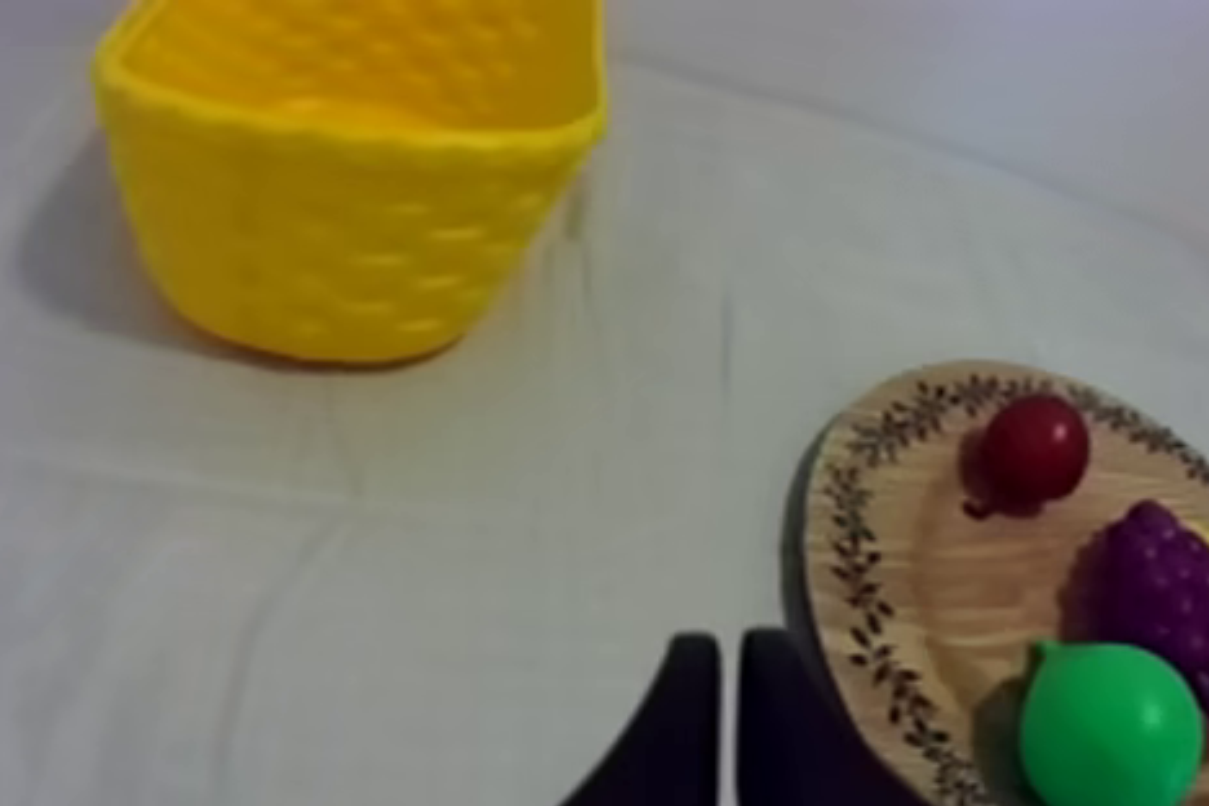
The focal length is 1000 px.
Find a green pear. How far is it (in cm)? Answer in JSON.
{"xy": [1112, 737], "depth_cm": 31.0}
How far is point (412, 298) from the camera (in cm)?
35.1
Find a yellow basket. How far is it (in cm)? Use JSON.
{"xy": [347, 171], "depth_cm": 29.4}
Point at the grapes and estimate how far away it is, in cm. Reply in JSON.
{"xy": [1168, 590], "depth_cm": 37.3}
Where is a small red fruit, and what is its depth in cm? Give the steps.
Position in the image: (1034, 450)
Endpoints: (1030, 393), (1030, 510)
Size in the image = 510 − 393 = 117 px
Actual size ≈ 5.3 cm
Depth = focal length × actual size ÷ size in the image = 1000 × 5.3 ÷ 117 = 45.3 cm
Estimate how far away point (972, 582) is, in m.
0.41
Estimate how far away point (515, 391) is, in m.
0.41
